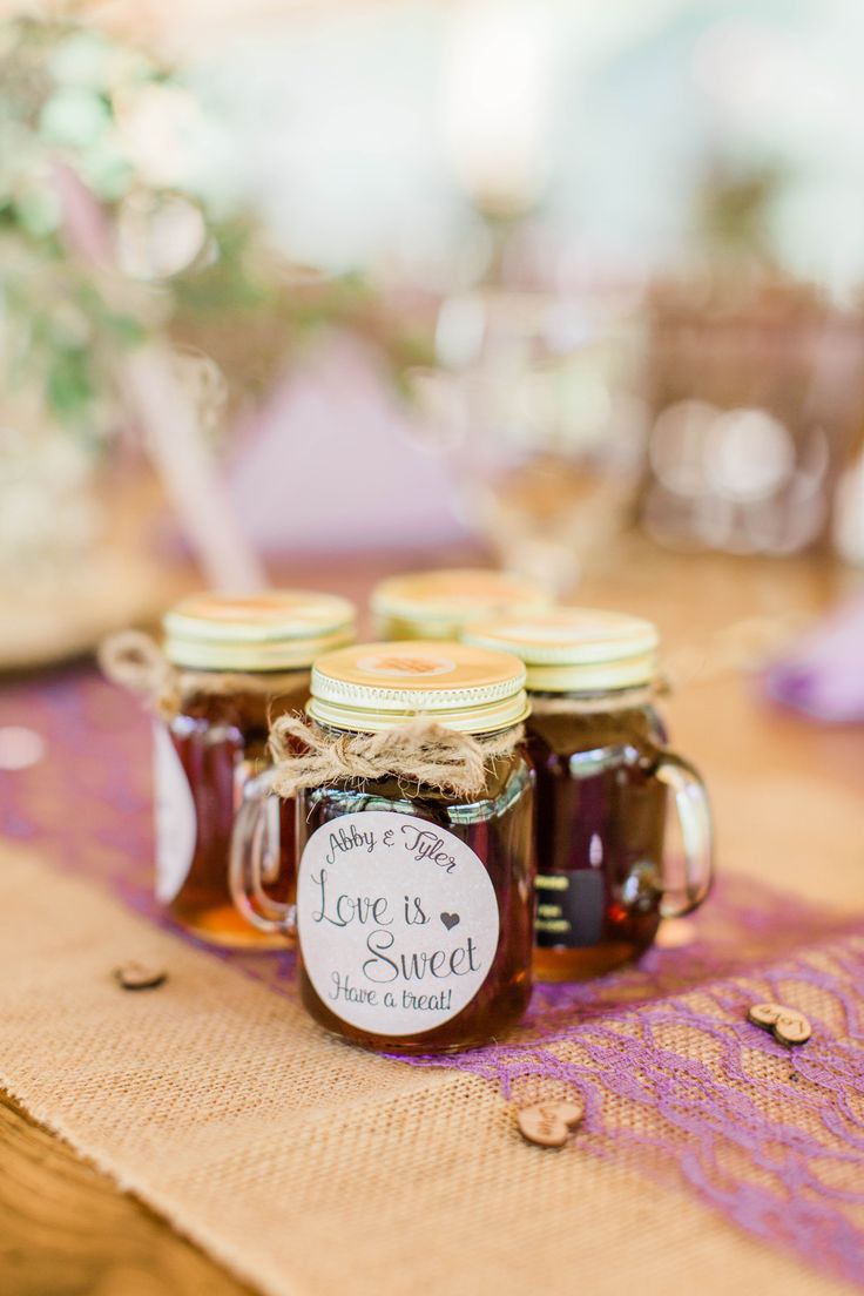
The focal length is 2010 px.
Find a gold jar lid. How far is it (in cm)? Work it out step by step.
Position in the image: (418, 688)
Edges: (310, 688), (522, 688)
Span in pixels = 522 - 310 = 212 px
True span ≈ 4.7 cm
Distance = focal length * true span / span in pixels = 2010 * 4.7 / 212 = 44.6 cm
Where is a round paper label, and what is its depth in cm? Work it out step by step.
Position in the image: (396, 922)
Edges: (359, 815), (429, 1028)
Span in pixels = sqrt((429 - 359)^2 + (1028 - 815)^2) = 224 px
True span ≈ 5.0 cm
Distance = focal length * true span / span in pixels = 2010 * 5.0 / 224 = 44.9 cm
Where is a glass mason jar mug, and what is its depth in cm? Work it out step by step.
Position in the image: (403, 848)
Edges: (403, 1050), (407, 642)
Span in pixels = sqrt((407 - 403)^2 + (1050 - 642)^2) = 408 px
True span ≈ 9.1 cm
Distance = focal length * true span / span in pixels = 2010 * 9.1 / 408 = 44.8 cm
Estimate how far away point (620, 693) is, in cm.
49.4
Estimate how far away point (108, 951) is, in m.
0.530
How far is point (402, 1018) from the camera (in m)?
0.452
